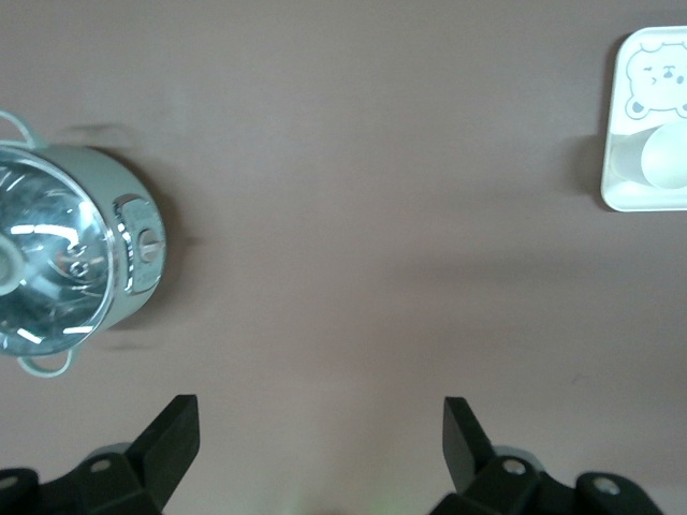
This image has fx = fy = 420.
Q1. Work out how far the tray is from the camera's viewpoint. If something is missing from the image, reply "not visible".
A1. 20.8 inches

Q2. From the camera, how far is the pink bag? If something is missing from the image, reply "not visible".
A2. not visible

